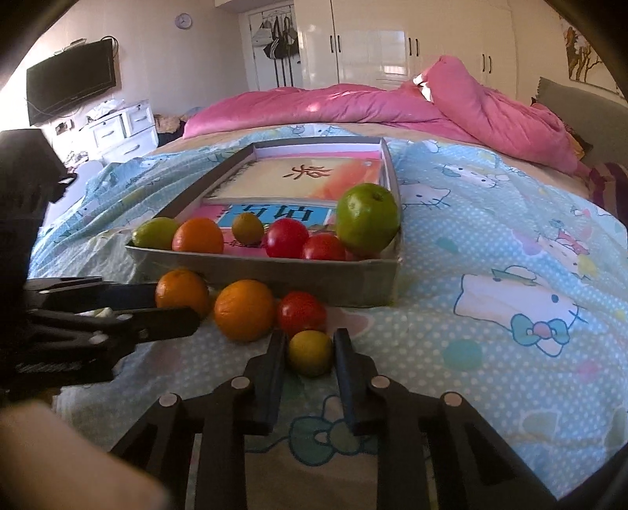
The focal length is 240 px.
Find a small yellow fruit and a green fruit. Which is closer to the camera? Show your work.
Small yellow fruit: at (310, 349), depth ≈ 10.7 cm
Green fruit: at (367, 211), depth ≈ 13.4 cm
Depths: 10.7 < 13.4
Closer: small yellow fruit
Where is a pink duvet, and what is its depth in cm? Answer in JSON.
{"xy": [463, 110], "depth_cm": 43.4}
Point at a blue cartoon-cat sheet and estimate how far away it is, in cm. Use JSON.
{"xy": [509, 312], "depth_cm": 11.0}
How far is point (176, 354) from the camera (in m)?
0.122
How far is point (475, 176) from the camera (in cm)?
27.5
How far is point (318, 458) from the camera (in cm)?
7.6
